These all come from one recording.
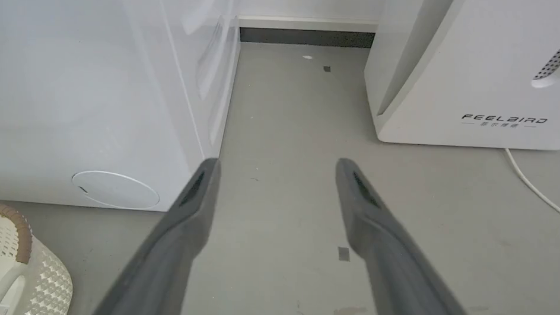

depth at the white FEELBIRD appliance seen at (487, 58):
38.9 cm.
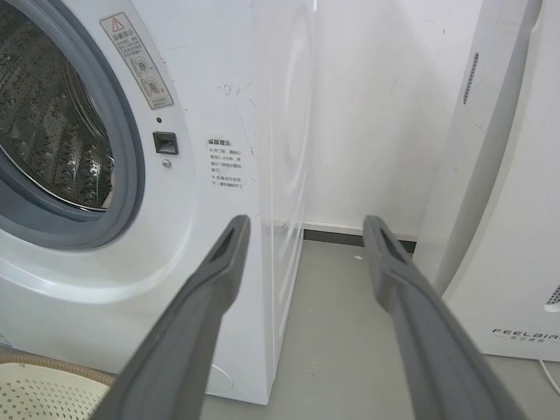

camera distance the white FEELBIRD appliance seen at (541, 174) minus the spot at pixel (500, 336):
-17.4 cm.
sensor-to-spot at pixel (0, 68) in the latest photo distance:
53.4 cm.
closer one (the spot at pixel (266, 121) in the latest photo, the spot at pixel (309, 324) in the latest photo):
The spot at pixel (266, 121) in the latest photo.
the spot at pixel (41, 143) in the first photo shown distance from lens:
30.7 cm.
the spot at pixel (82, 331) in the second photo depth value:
48.2 cm.
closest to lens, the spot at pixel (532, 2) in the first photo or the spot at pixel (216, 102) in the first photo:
The spot at pixel (532, 2) in the first photo.
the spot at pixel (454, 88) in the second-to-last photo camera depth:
43.7 cm.
